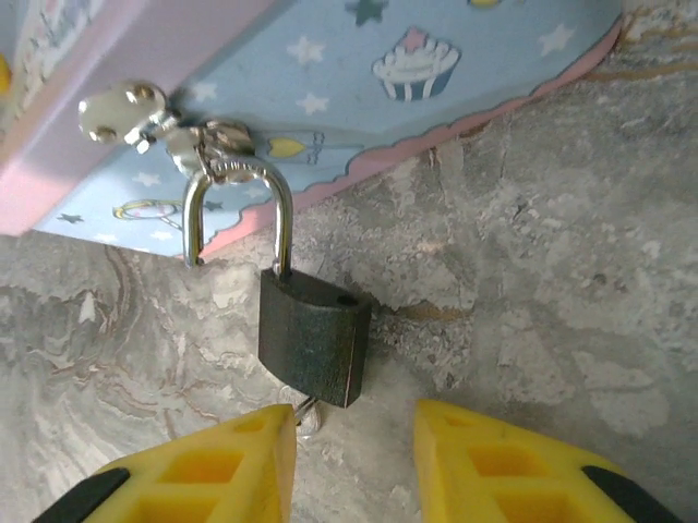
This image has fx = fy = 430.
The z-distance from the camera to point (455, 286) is 103 millimeters.
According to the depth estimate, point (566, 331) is 86 millimeters from the camera.
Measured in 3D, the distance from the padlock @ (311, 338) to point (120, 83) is 64 millimeters.
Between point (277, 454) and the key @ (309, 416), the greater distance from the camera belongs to the key @ (309, 416).
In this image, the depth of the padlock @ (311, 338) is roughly 99 millimeters.
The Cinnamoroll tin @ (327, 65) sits 78 millimeters from the camera.
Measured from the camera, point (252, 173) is 94 millimeters away.
